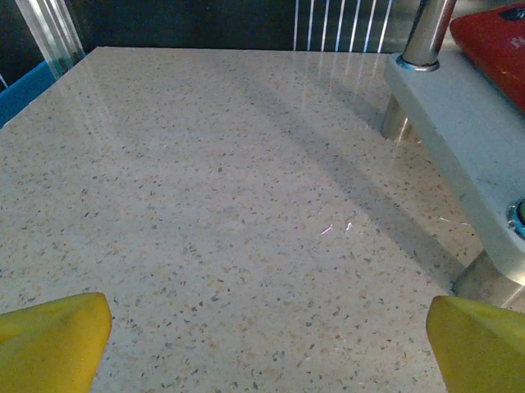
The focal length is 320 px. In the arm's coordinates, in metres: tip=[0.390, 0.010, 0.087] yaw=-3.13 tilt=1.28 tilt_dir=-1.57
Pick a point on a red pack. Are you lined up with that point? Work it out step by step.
Red pack: pixel (490, 36)
Spot straight below the gripper: (265, 390)
Offset right in the picture: about 0.157 m
Offset up in the picture: about 0.197 m
Picture right, in the arm's axes = (cos(yaw), sin(yaw)) = (cos(-3.13), sin(-3.13)) = (-1.000, -0.012)
Picture up, in the arm's axes = (-sin(yaw), cos(yaw)) = (0.012, -1.000)
Move = offset right * picture right + offset up * picture up = 0.157 * (-1.000, -0.012) + 0.197 * (0.012, -1.000) = (-0.155, -0.199) m
New position = tip + move = (0.390, 0.010) + (-0.155, -0.199) = (0.235, -0.189) m
Distance to move = sqrt((-0.155)^2 + (-0.199)^2) = 0.252 m
Lined up (within 0.02 m)? 0.252 >= 0.02, so no
